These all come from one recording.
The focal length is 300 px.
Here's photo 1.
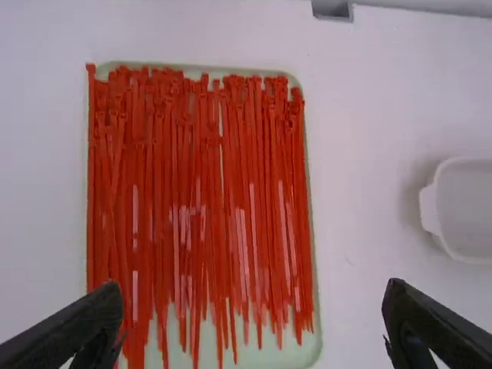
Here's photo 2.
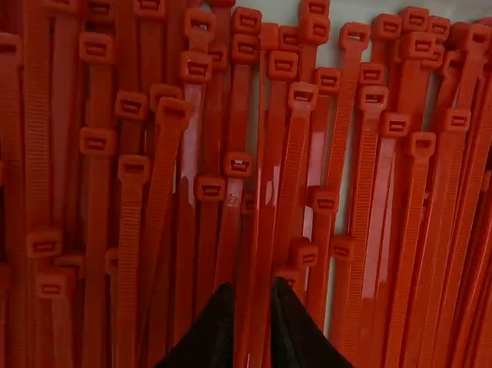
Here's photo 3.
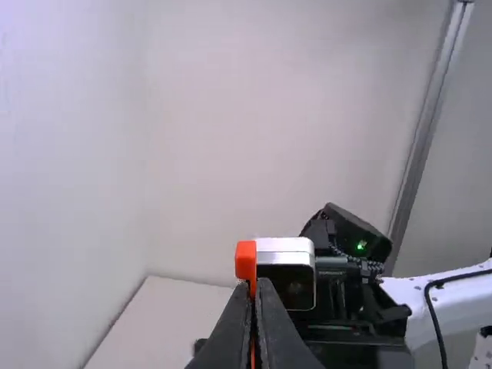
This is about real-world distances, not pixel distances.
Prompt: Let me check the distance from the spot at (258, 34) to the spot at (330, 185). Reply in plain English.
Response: The Euclidean distance from the spot at (258, 34) to the spot at (330, 185) measures 480 mm.

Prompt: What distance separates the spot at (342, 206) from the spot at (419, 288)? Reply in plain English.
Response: The direct distance between the spot at (342, 206) and the spot at (419, 288) works out to 619 mm.

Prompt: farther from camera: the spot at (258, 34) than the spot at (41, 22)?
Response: yes

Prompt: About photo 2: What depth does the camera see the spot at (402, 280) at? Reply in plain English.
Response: The spot at (402, 280) lies at roughly 114 mm from the camera.

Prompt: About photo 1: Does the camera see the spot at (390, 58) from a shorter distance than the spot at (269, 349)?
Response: no

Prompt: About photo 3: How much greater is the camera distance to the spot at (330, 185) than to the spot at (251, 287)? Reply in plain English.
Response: Relative to the spot at (251, 287), the spot at (330, 185) is further back by 835 mm.

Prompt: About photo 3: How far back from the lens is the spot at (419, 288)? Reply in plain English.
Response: The distance between the camera and the spot at (419, 288) comes out to 328 mm.

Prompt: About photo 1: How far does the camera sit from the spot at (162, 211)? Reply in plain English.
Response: The spot at (162, 211) has a depth from the camera of 346 mm.

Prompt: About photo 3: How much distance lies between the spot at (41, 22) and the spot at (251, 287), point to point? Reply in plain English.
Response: The straight-line distance between the spot at (41, 22) and the spot at (251, 287) is 599 mm.

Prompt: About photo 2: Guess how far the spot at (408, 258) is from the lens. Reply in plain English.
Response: The distance from the camera to the spot at (408, 258) is 113 mm.

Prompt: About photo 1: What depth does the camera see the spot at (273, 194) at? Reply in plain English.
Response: The distance between the lens and the spot at (273, 194) is 376 mm.

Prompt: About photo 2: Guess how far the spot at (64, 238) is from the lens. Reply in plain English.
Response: The spot at (64, 238) appears at a camera distance of 95 mm.

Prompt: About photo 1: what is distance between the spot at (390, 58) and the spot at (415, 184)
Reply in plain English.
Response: The real-world distance between the spot at (390, 58) and the spot at (415, 184) is approximately 195 mm.

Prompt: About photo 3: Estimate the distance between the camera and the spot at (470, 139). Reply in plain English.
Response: The spot at (470, 139) lies at roughly 840 mm from the camera.

